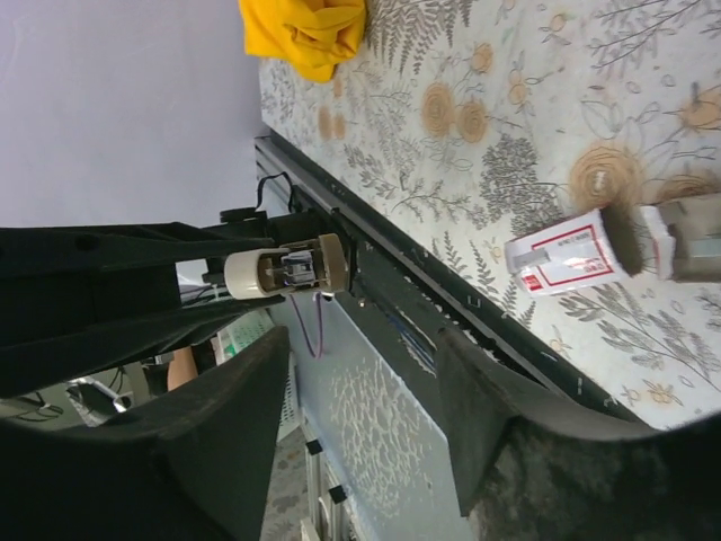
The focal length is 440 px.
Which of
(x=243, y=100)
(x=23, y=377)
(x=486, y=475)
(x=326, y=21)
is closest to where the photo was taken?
(x=486, y=475)

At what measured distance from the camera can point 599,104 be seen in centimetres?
21.8

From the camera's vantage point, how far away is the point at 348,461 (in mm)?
713

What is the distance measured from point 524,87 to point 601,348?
157mm

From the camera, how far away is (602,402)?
0.261m

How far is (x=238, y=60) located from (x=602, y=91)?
65.2 centimetres

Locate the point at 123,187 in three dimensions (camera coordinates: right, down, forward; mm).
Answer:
(-403, -147, 731)

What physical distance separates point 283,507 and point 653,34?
2.358 metres

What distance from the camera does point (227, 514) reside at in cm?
7.7

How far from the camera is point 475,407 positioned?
0.086m

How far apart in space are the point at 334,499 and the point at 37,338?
2.266 feet

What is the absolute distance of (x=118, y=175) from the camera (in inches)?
28.28

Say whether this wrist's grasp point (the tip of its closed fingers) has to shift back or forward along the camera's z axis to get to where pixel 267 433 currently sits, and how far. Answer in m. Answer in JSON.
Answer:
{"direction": "back", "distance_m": 0.043}

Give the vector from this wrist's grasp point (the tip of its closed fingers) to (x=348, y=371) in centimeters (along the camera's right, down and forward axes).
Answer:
(-2.2, 11.6, 46.9)

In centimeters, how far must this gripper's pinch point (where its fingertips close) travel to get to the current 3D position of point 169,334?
10.5

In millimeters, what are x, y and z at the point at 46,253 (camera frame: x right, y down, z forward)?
(-135, -10, 185)

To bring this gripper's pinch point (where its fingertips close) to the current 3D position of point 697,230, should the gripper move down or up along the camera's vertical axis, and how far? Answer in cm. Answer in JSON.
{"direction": "up", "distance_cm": 3.8}

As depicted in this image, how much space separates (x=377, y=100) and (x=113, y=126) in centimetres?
49.8

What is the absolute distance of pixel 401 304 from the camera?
44.4 cm

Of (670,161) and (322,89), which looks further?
(322,89)

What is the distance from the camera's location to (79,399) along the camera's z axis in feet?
2.452

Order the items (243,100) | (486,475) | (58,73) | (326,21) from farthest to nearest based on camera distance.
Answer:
1. (243,100)
2. (58,73)
3. (326,21)
4. (486,475)

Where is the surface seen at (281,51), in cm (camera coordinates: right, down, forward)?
(-8.5, -22.9, 44.8)

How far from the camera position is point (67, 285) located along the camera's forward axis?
0.672 feet

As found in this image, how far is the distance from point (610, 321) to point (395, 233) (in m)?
0.228

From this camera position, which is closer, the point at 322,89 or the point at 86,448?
the point at 86,448

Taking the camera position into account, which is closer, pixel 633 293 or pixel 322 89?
pixel 633 293
